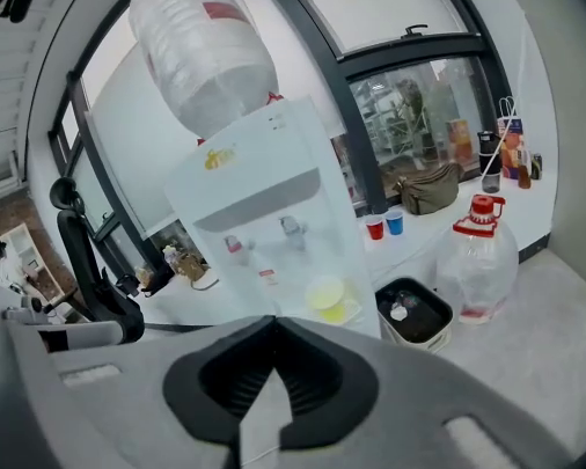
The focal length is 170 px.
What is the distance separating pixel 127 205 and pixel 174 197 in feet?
4.550

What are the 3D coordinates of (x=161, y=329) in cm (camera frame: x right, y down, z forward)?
(-116.1, 87.3, 120.6)

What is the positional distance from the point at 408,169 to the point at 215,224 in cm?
91.3

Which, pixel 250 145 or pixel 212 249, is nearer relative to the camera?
pixel 250 145

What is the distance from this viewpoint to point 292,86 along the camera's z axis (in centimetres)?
63.2

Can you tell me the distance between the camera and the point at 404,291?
0.632 m

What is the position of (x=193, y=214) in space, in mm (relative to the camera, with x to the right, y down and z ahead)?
(-180, -36, 287)

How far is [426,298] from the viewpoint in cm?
55.3

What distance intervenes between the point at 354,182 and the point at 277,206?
2.244ft

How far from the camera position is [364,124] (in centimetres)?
64.1

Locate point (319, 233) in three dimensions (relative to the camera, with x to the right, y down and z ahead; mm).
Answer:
(46, -2, 307)

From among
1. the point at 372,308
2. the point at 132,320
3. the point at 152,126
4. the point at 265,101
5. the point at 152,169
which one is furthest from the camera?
the point at 152,169

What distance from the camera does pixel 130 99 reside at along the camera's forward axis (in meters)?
0.685

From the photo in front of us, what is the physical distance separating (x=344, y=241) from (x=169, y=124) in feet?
3.726

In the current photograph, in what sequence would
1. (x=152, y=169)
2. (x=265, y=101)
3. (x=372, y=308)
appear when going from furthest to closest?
(x=152, y=169), (x=372, y=308), (x=265, y=101)

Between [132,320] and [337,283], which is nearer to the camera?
[337,283]

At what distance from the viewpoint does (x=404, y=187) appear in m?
0.651

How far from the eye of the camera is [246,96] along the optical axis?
0.832 feet

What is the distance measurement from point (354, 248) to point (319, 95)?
0.718 meters

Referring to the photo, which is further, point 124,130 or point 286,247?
point 124,130

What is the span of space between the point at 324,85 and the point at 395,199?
59.5 centimetres

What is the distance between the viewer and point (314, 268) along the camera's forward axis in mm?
341

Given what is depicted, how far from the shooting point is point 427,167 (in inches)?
29.22
